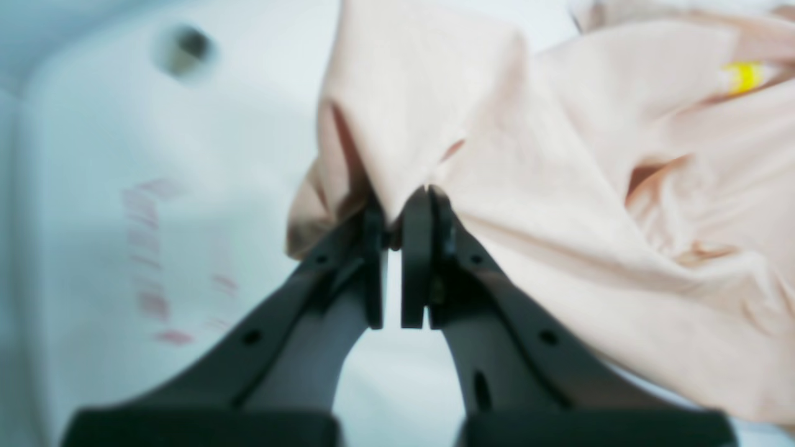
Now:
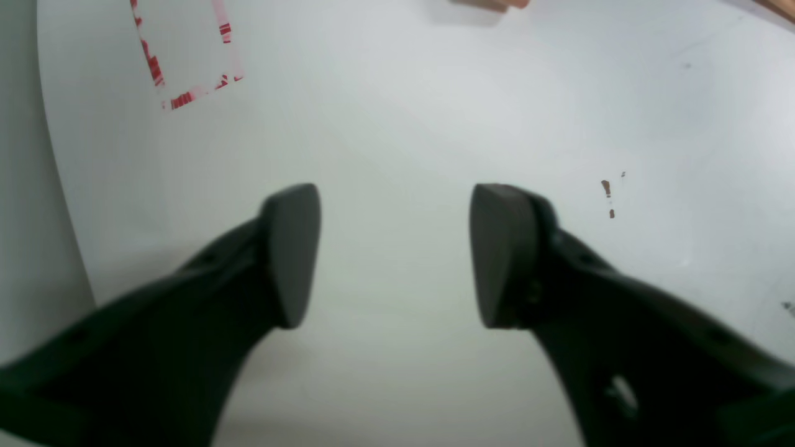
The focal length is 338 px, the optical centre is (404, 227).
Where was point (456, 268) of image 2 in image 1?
out of view
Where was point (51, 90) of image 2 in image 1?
[42, 305]
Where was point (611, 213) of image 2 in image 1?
out of view
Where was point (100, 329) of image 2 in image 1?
on the gripper
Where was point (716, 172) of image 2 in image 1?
out of view
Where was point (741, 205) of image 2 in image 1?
out of view
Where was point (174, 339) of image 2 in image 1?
on the gripper
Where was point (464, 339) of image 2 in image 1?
out of view
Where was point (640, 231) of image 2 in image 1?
out of view
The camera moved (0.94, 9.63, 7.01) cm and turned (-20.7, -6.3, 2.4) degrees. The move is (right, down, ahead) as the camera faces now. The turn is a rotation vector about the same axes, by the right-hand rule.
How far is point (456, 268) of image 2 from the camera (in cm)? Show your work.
Same point in image 1: out of view, so can't triangulate
Estimated depth ≈ 23.0 cm
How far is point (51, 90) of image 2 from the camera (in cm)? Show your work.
Same point in image 1: (42, 305)
Lens distortion: too large to triangulate
Estimated depth ≈ 32.3 cm
